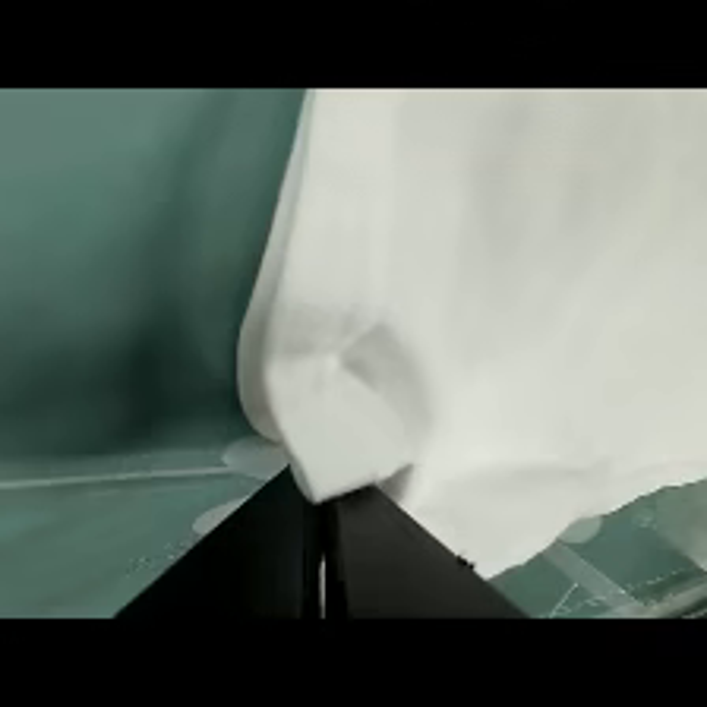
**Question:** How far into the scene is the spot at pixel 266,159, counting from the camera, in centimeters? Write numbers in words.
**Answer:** eleven centimetres

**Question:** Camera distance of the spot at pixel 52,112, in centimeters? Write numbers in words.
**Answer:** nine centimetres

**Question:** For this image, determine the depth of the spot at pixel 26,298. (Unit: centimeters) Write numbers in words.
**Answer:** eleven centimetres

